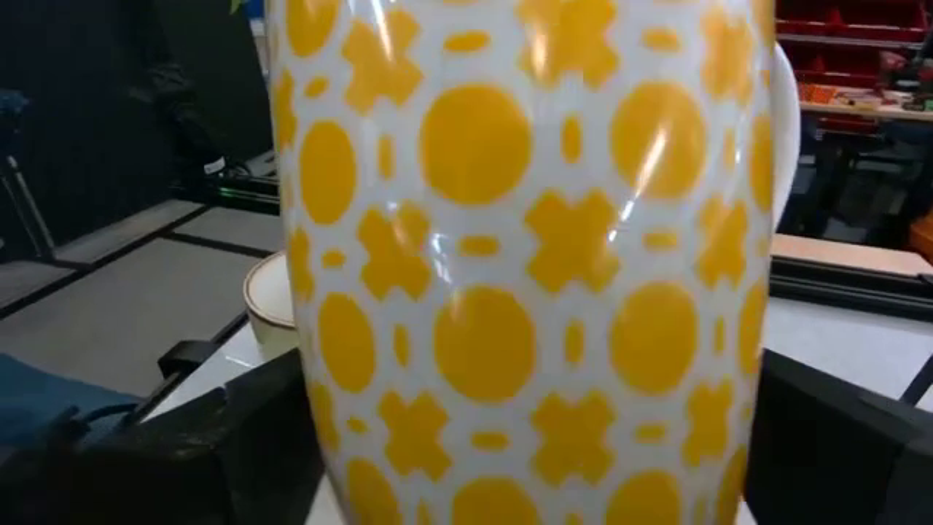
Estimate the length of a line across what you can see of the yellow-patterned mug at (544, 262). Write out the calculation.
Real size ≈ 6.9 cm
Edge pixels: (287, 262), (770, 262)
Size in the image = 770 - 287 = 483 px
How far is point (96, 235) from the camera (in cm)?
232.9
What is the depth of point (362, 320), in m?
0.06
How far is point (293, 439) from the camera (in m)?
0.08
